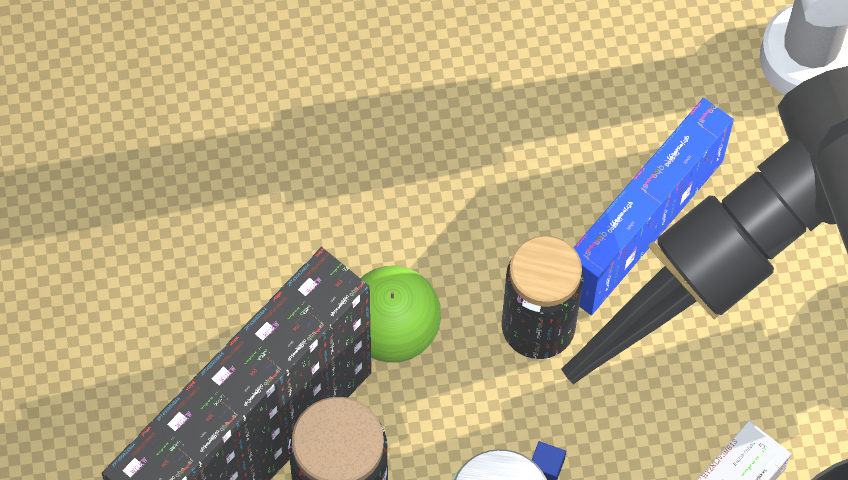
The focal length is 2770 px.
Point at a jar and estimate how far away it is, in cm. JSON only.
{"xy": [542, 297], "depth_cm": 231.3}
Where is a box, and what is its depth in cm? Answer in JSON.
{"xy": [651, 201], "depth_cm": 239.9}
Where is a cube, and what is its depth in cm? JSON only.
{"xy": [549, 460], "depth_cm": 237.2}
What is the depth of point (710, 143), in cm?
242.2
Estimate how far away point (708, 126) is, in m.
2.428
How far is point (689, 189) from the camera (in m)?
2.464
